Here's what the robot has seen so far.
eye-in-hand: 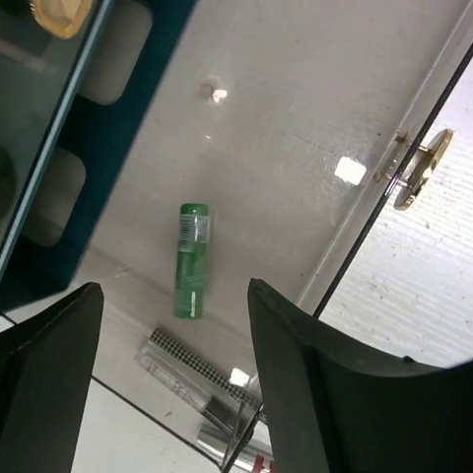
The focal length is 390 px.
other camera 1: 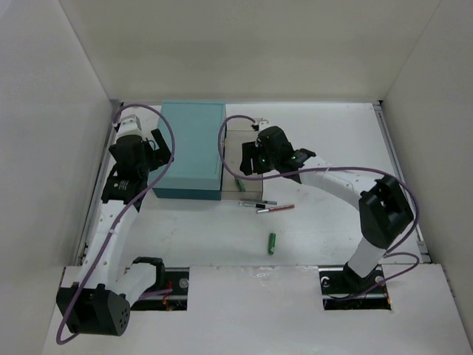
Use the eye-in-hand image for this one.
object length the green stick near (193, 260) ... 73 mm
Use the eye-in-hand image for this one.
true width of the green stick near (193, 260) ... 21 mm
